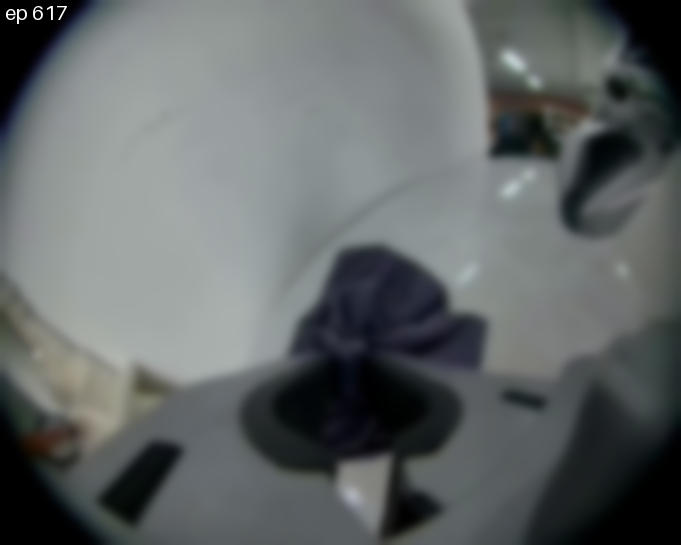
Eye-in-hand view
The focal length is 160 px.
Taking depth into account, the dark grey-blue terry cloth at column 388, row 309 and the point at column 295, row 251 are 20.6 cm apart.
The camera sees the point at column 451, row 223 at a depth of 20.7 cm.
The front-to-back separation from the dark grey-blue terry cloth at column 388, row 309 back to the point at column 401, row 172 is 16.5 cm.
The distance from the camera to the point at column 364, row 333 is 10.8 cm.
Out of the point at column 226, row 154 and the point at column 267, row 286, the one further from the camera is the point at column 267, row 286.
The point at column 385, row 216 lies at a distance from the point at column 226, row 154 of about 25.2 cm.
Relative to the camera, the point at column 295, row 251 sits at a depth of 27.3 cm.
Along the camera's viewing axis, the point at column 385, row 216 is 25.8 cm out.
